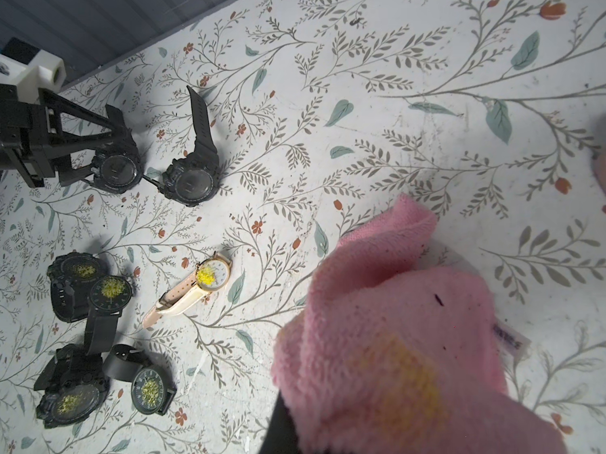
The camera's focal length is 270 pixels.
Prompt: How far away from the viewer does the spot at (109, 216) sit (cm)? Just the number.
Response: 38.7

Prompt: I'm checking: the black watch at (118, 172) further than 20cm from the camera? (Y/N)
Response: Y

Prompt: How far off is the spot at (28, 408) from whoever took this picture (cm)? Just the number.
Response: 36.9

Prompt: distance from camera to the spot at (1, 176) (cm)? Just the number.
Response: 58.0

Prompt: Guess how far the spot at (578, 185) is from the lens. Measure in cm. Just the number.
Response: 17.2

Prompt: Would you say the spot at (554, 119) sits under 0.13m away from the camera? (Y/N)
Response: N

